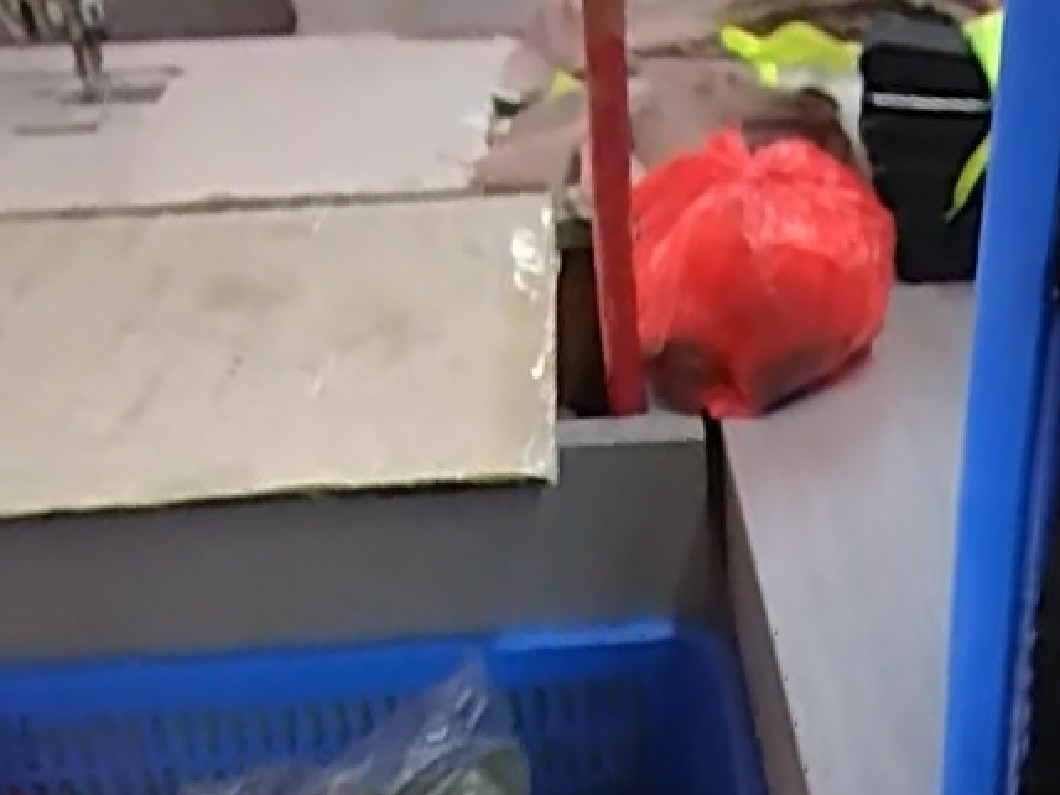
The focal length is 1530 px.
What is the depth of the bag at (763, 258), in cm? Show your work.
Edge pixels: (733, 131), (733, 418)
Physical size ≈ 19.0 cm
Size in pixels = 418 - 131 = 287 px
Distance from the camera = focal length * physical size / size in pixels = 1530 * 19.0 / 287 = 101.3 cm
